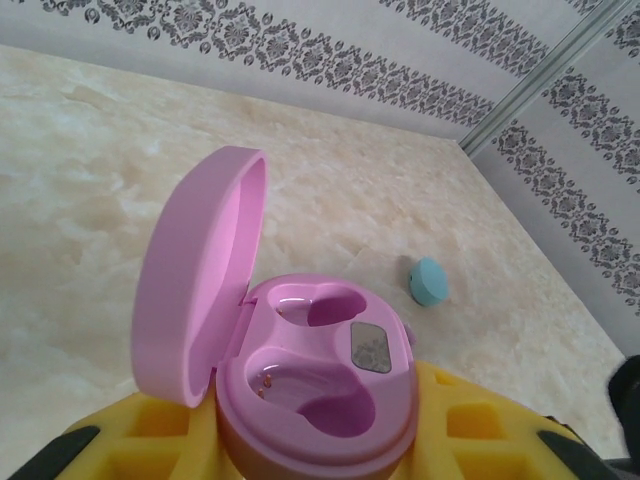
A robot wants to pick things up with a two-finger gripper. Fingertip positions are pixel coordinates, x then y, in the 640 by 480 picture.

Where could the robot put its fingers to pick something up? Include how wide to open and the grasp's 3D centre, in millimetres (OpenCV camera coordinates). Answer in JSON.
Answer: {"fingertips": [[416, 258], [438, 318]], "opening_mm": 85, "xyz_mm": [136, 52, 471]}

